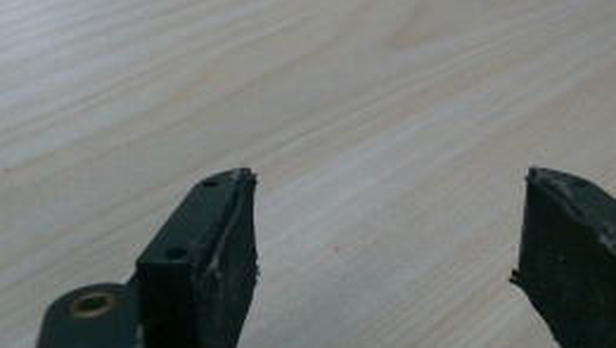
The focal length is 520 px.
Which of point column 548, row 216 and point column 463, row 230 is at the greater distance from the camera?
Point column 463, row 230
Along the viewing direction, how far away is point column 10, row 136? A rough figure will do. Write numbers in words.
Sixteen centimetres
In terms of distance to the camera, which is greater: point column 318, row 107 or point column 602, row 50?
Point column 602, row 50
What's the camera depth reading for point column 477, row 98? A rough figure will do. Write numbers in words.
Nineteen centimetres
Estimate depth: point column 581, row 152. A rough figure will do. Write numbers in words.
Eighteen centimetres
Please compute the straight-line distance between point column 10, row 136 and point column 581, row 152. A rough figure will do. Write numbers in words.
Nineteen centimetres
